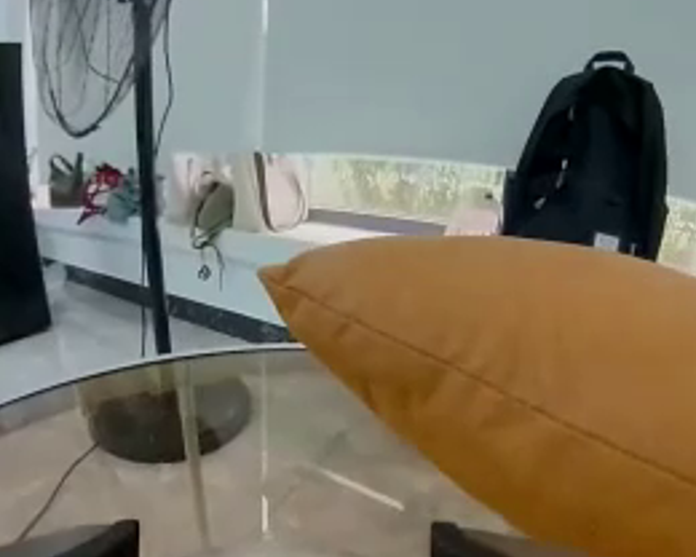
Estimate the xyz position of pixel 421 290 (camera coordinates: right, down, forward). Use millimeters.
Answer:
(29, 5, 162)

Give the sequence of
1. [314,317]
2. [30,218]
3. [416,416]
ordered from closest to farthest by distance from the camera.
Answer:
[416,416] < [314,317] < [30,218]

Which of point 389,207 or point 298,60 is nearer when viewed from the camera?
point 298,60

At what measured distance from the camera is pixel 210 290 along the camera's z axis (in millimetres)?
1256

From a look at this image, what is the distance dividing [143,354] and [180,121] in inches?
33.87

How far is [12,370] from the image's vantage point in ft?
3.100

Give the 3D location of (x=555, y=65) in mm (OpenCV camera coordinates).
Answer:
(488, -498, 870)

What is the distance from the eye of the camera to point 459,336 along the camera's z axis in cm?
14.5

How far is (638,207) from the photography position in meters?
0.714

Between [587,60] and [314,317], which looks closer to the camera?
[314,317]

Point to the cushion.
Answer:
(691, 416)

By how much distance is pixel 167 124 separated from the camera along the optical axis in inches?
55.30

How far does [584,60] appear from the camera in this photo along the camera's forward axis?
83.6 cm

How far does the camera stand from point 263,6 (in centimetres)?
114.6

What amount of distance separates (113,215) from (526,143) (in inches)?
54.95

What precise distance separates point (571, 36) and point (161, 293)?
42.92 inches

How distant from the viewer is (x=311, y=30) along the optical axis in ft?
3.626

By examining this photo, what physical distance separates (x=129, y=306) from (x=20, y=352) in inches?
18.95
